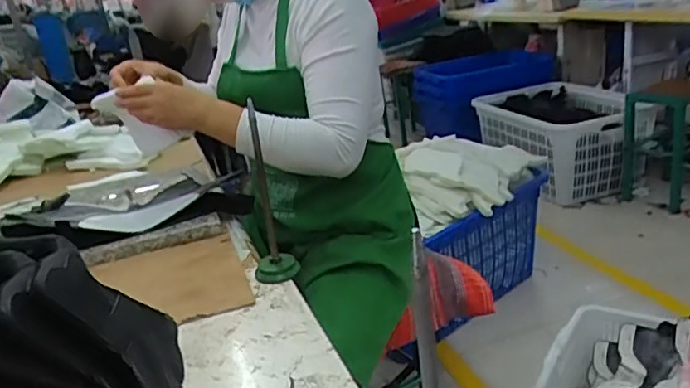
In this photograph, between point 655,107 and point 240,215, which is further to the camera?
point 655,107

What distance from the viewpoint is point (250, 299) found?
72.4 centimetres

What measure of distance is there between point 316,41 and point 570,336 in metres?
0.91

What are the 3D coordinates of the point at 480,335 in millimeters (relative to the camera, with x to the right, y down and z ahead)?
(404, 421, 1713)

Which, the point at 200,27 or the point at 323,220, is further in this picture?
the point at 200,27

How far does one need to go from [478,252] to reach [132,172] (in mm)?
995

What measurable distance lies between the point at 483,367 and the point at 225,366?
1.25 m

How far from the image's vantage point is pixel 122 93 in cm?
90.7

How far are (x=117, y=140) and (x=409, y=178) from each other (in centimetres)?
79.6

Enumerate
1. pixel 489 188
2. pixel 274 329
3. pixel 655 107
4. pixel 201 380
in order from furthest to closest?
pixel 655 107
pixel 489 188
pixel 274 329
pixel 201 380

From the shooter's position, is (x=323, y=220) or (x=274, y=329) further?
(x=323, y=220)

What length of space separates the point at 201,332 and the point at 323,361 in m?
0.17

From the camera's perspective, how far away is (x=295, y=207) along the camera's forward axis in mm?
1056

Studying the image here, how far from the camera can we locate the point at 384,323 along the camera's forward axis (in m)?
1.02

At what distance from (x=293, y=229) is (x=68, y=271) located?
58.4 centimetres

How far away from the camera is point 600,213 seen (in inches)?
94.86

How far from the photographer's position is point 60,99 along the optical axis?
189.9 centimetres

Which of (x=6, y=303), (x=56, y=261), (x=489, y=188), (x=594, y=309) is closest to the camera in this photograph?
(x=6, y=303)

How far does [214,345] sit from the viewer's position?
2.107 feet

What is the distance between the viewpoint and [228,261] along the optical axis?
81.5cm

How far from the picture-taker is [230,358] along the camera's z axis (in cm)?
61.3

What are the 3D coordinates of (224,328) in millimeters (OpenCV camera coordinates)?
(-141, 158, 674)

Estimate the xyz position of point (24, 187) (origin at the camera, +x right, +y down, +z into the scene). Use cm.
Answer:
(-74.6, -1.4, 133.8)
